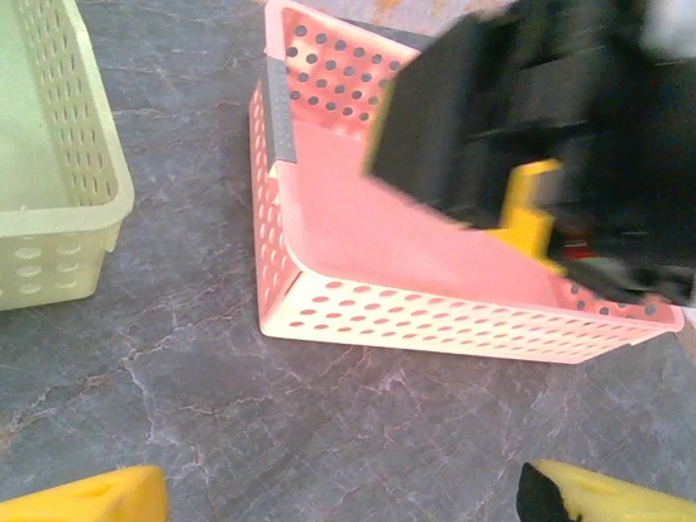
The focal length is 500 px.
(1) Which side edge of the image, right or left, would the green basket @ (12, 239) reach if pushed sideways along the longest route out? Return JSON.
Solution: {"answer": "right"}
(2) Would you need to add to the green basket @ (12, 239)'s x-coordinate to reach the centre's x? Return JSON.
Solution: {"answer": "yes"}
